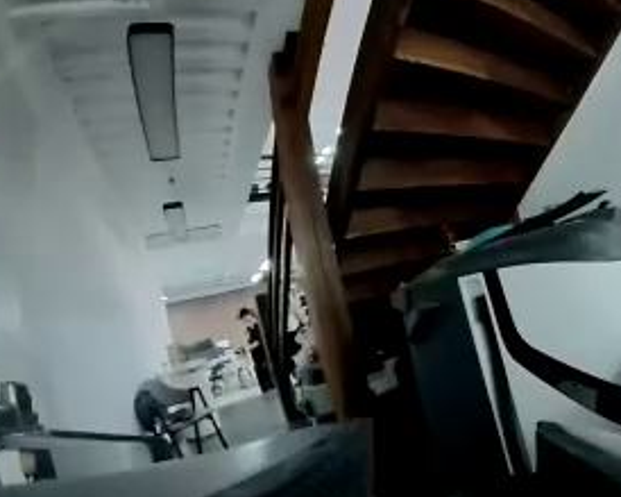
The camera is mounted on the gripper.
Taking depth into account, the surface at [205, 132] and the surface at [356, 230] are 1.85m apart.
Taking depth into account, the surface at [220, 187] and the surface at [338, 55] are 2.69m apart.
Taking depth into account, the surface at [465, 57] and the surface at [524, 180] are 0.95m apart.
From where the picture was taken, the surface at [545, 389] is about 0.57m away.
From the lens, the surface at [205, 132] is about 2.87m away.
